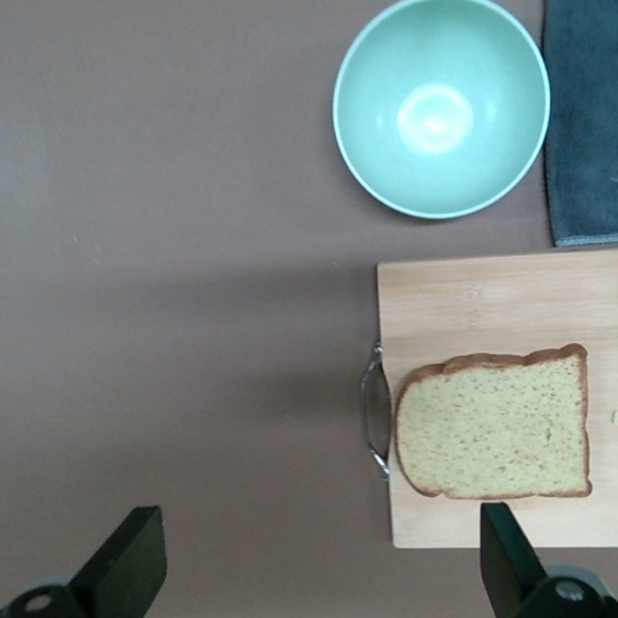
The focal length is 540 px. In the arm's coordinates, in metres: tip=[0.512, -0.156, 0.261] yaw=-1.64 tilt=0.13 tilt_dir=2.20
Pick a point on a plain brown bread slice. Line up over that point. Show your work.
Plain brown bread slice: pixel (489, 425)
Where the gripper would land: (375, 324)
Gap right in the image ~ 0.086 m
Gap up in the image ~ -0.070 m
Image right, in the arm's axes = (cos(yaw), sin(yaw)) = (cos(-1.64), sin(-1.64)) = (-0.069, -0.998)
Image up, in the arm's axes = (-sin(yaw), cos(yaw)) = (0.998, -0.069)
Move = gap right * image right + gap up * image up = 0.086 * (-0.069, -0.998) + (-0.070) * (0.998, -0.069) = (-0.076, -0.081) m
Target = tip + move = (0.512, -0.156) + (-0.076, -0.081) = (0.436, -0.237) m
Distance to move = sqrt((-0.076)**2 + (-0.081)**2) = 0.111 m
Lined up to begin with (within 0.02 m)? 0.111 >= 0.02, so no
